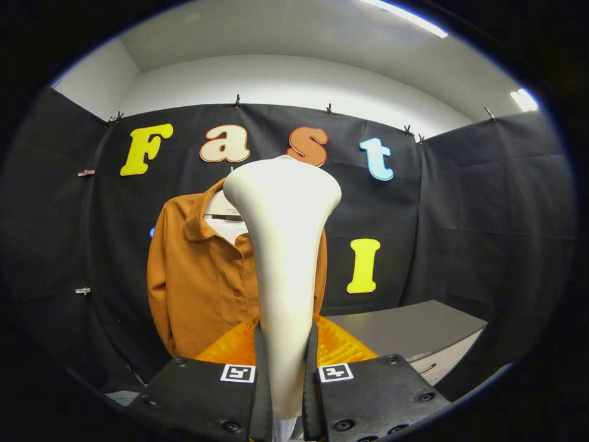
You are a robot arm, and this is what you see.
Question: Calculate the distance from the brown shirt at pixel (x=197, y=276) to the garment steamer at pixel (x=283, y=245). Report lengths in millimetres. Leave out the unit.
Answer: 376

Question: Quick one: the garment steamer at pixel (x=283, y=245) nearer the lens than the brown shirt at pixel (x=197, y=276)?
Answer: yes

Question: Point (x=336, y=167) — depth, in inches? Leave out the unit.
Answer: 36.5

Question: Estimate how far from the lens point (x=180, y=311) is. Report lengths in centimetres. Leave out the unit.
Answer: 36.6

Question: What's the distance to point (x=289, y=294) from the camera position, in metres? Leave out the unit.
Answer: 0.104

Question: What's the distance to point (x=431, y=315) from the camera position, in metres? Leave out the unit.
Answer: 0.467

